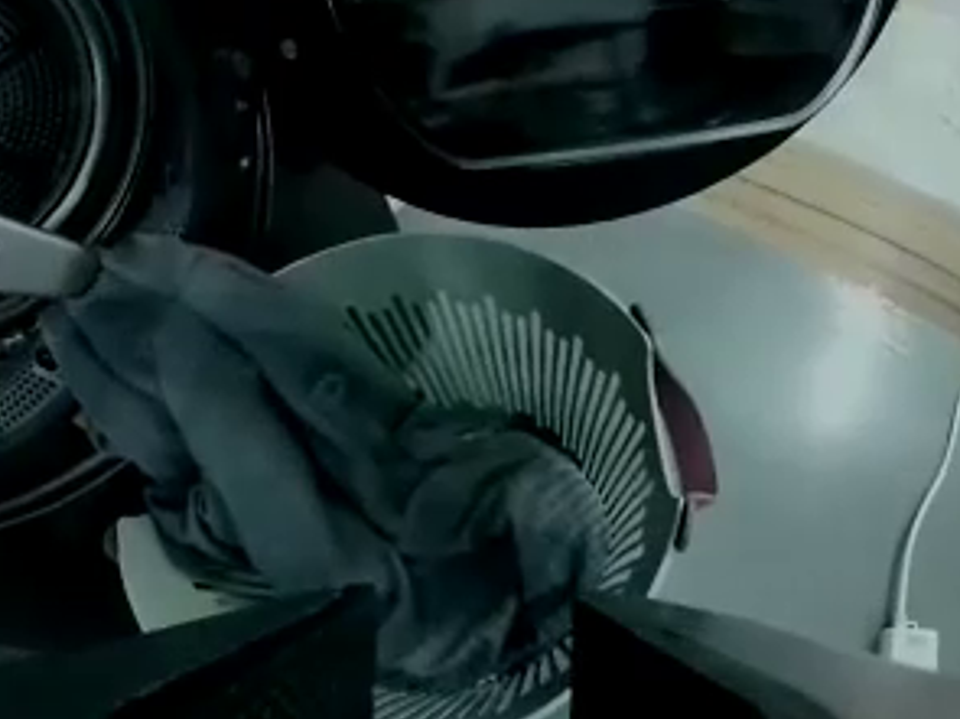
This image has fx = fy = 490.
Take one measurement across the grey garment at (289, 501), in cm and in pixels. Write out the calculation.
Real size ≈ 20.0 cm
Endpoints: (238, 586), (376, 358)
Apparent size = sqrt((376 - 238)^2 + (586 - 358)^2) = 267 px
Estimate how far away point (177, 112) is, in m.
0.303
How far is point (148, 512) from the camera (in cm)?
29.4
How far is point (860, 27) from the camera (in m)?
0.241
